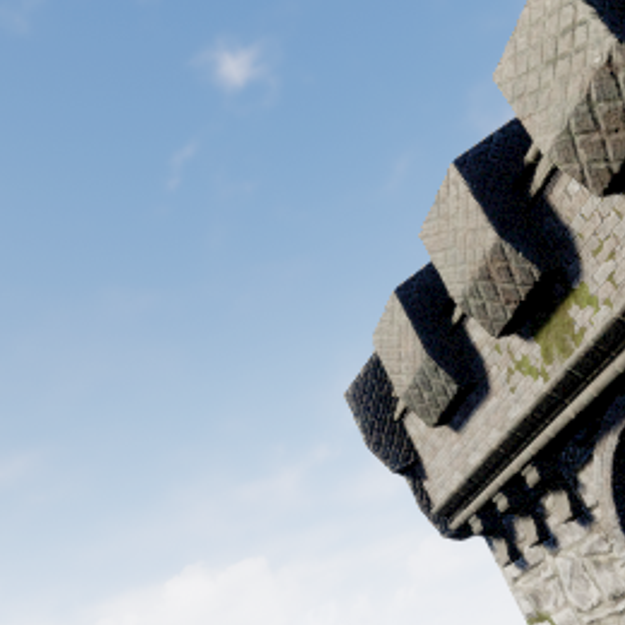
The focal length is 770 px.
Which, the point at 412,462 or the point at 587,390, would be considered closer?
the point at 587,390

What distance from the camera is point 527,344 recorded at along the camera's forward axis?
975cm

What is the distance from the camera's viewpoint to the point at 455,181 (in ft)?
31.4

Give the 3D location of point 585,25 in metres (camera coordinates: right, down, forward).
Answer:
(2.34, -2.45, 7.30)

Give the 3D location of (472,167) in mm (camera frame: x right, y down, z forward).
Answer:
(1844, -1653, 9555)

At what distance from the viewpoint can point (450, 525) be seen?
12.7m

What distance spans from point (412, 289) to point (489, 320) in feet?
6.75

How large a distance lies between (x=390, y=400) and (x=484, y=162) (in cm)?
524

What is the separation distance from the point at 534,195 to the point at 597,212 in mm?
886

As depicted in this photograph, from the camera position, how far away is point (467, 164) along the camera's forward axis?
957cm

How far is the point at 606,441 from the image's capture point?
30.7 feet

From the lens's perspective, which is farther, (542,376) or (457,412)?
(457,412)

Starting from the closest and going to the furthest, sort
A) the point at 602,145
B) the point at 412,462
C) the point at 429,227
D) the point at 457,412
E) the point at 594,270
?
the point at 602,145
the point at 594,270
the point at 429,227
the point at 457,412
the point at 412,462

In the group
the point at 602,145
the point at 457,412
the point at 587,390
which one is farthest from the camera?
the point at 457,412

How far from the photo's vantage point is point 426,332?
11.3 metres

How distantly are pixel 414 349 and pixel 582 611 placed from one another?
14.0ft

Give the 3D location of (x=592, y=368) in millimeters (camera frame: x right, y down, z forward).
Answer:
(3085, 686, 8871)

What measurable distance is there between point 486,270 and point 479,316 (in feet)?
2.37

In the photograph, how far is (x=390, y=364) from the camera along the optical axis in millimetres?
12175

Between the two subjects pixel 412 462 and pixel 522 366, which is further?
pixel 412 462

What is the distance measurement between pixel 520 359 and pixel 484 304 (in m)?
0.89

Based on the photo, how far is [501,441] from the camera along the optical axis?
1060cm

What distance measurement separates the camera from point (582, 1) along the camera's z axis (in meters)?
7.29
